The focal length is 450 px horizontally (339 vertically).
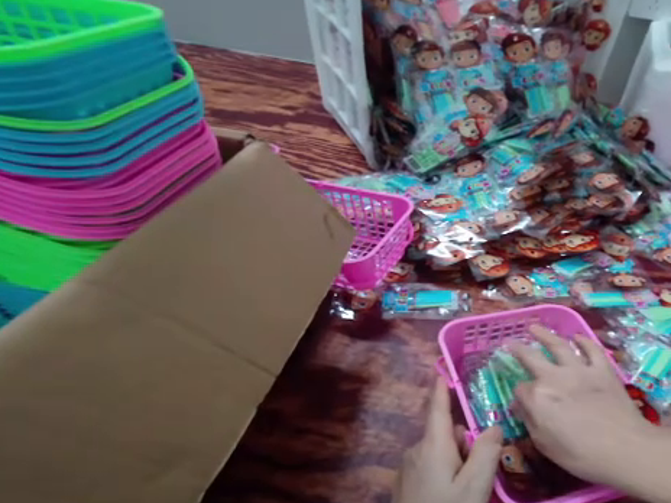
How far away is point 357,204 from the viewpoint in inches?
25.23

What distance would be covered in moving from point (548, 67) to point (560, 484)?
2.189 feet

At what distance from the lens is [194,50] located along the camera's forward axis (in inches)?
52.61

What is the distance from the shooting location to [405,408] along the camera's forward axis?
0.432 meters

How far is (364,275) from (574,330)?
238 millimetres

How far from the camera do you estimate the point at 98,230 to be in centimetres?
29.4

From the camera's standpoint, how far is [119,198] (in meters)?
0.295

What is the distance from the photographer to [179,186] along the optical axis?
337 mm

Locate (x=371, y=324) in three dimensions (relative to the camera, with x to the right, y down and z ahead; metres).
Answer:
(0.043, 0.112, 0.522)

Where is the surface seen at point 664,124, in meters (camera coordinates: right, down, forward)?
(0.525, -0.279, 0.632)

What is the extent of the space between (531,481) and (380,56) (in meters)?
0.699

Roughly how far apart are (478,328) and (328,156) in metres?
0.576

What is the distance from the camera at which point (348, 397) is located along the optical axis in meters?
0.451

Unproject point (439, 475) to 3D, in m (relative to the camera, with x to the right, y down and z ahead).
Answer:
(0.064, 0.189, 0.268)

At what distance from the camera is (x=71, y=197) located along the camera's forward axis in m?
0.275

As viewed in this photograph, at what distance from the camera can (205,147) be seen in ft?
1.177

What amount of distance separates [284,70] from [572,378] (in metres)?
1.188
